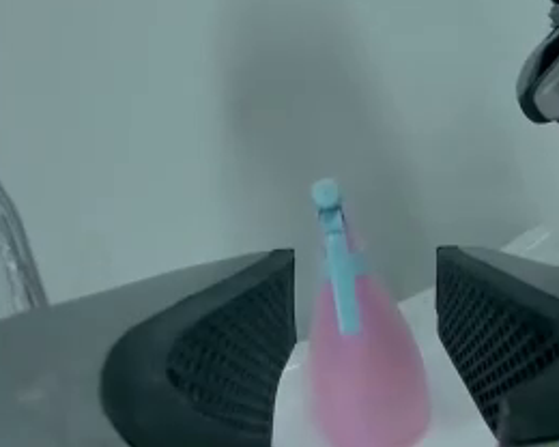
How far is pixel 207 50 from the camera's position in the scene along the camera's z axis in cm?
41.4

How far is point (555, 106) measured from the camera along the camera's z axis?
0.145 meters

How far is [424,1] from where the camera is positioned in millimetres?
454

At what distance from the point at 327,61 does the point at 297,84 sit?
0.063 meters

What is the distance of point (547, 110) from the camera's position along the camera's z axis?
0.491ft

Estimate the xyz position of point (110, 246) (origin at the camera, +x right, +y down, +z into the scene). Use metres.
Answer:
(-0.225, 0.040, 0.450)

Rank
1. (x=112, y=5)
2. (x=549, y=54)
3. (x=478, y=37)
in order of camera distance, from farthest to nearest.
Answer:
(x=478, y=37) → (x=112, y=5) → (x=549, y=54)

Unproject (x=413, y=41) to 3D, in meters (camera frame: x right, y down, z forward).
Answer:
(0.232, -0.309, 0.470)

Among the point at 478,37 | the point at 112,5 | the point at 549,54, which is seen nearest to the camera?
the point at 549,54

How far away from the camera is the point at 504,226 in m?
0.611

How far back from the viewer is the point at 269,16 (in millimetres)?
414

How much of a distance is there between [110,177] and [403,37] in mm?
508

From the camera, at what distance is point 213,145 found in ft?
1.474

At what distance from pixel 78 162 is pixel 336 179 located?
36.3cm

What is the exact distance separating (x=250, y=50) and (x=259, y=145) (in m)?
0.139

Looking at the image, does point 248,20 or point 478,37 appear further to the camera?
point 478,37

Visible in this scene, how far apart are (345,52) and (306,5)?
0.099 metres

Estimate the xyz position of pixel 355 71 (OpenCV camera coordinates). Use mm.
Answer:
(116, -235, 463)

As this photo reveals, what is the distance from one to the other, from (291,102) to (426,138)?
25.4cm

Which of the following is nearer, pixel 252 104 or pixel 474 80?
pixel 252 104

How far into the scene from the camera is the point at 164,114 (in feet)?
1.396

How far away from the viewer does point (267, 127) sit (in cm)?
45.9
